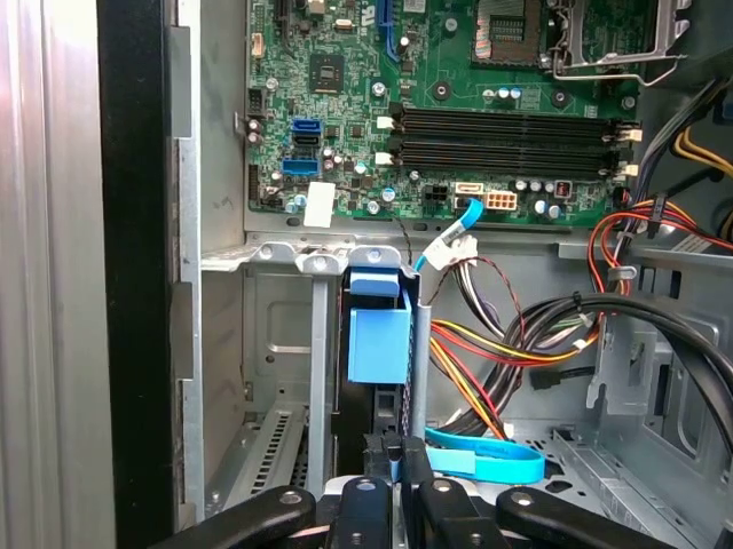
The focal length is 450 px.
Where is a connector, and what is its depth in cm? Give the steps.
Location: (502, 200)
Opposite edges: (485, 200), (517, 200)
Apparent size = 517 - 485 = 32 px
Real size ≈ 2.1 cm
Distance = focal length × real size / apparent size = 450 × 2.1 / 32 = 29.5 cm
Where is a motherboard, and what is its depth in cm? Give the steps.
Location: (420, 105)
Opposite edges: (247, 110), (635, 113)
Apparent size = √((635 - 247)² + (113 - 110)²) = 388 px
Real size ≈ 24.4 cm
Distance = focal length × real size / apparent size = 450 × 24.4 / 388 = 28.3 cm
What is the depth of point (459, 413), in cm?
25.3
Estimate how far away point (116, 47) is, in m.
0.13
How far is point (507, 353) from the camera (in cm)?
24.4
